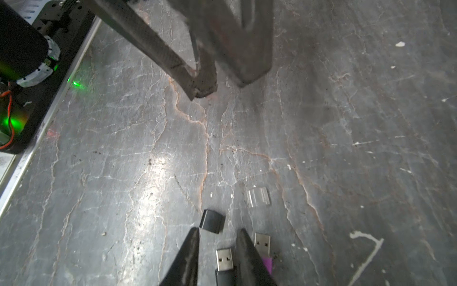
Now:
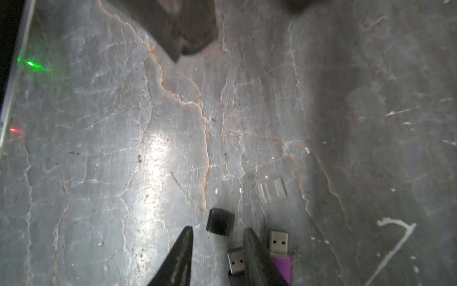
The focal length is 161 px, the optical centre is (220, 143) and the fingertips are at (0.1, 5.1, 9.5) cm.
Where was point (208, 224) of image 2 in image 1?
[201, 223]
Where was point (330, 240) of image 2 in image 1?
[309, 248]
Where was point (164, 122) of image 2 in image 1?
[174, 134]
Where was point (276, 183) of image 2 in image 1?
[262, 191]
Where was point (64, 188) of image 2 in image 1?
[82, 181]
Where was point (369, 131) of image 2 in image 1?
[340, 155]
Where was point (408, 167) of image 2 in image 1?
[373, 188]
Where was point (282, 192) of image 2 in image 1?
[267, 200]
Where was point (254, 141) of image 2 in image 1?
[245, 156]
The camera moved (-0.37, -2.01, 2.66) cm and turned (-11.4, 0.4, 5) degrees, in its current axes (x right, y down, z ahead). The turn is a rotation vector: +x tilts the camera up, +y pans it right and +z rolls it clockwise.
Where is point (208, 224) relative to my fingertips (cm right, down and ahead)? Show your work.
In image 1: (201, 223)
Lens distortion: small
Corrected for the turn = (201, 223) rotated by (11.4, -0.4, -5) degrees = (206, 188)
Parallax in y = 188 − 224 = -36 px
Pixels from centre = 188 − 143 = 45 px
Depth = (focal length × move down − pixels from centre × move ahead) ÷ parallax = (161 × (-2.01) − 45 × 2.66) ÷ (-36) = (-323.61 − 119.7) ÷ (-36) = -443.31 ÷ (-36) = 12.3 cm
Right of the camera ≈ -0.9 cm
Down from the camera ≈ 5.8 cm
From the fingertips = (right, down, depth) − fingertips = (-0.9, 5.8, 12.3) − (0.1, 5.1, 9.5) = (-1.0, 0.7, 2.8) cm
Would closing now pinch that exact spot? no
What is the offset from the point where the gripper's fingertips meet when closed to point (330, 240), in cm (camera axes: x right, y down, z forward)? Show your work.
In image 1: (309, 248)
Lens distortion: small
Corrected for the turn = (309, 248) rotated by (11.4, -0.4, -5) degrees = (306, 200)
Parallax in y = 200 − 240 = -40 px
Pixels from centre = 200 − 143 = 57 px
Depth = (focal length × move down − pixels from centre × move ahead) ÷ parallax = (161 × (-2.01) − 57 × 2.66) ÷ (-40) = (-323.61 − 151.62) ÷ (-40) = -475.23 ÷ (-40) = 11.9 cm
Right of the camera ≈ 8.2 cm
Down from the camera ≈ 6.7 cm
From the fingertips = (right, down, depth) − fingertips = (8.2, 6.7, 11.9) − (0.1, 5.1, 9.5) = (8.1, 1.6, 2.4) cm
Would closing now pinch that exact spot? no
